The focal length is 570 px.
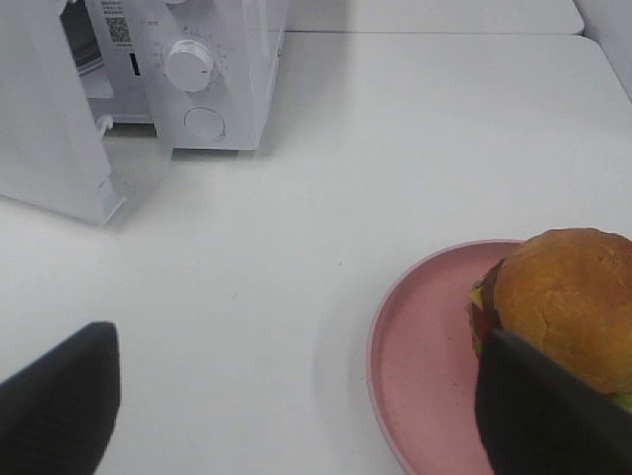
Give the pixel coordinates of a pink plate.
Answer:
[419, 354]

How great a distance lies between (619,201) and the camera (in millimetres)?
483

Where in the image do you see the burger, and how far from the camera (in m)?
(586, 308), 0.300 m

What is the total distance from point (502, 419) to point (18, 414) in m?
0.083

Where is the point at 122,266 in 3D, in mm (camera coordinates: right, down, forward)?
(-149, 23, 443)

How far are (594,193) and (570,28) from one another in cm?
27.9

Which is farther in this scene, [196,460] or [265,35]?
[265,35]

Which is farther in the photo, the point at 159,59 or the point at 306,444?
the point at 159,59

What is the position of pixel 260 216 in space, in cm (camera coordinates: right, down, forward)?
(-4.6, -1.8, 47.9)

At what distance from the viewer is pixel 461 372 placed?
0.373 meters

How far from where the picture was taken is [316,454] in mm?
347

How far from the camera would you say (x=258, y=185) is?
50.4 centimetres

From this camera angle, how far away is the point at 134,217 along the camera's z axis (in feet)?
1.571

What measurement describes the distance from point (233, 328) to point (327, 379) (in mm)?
77

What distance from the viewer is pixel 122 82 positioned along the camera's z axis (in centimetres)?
47.2

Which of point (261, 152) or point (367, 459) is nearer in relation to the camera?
point (367, 459)

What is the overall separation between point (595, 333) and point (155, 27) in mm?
360

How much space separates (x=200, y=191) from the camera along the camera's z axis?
49.8 cm

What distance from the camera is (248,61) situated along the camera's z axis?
0.450m
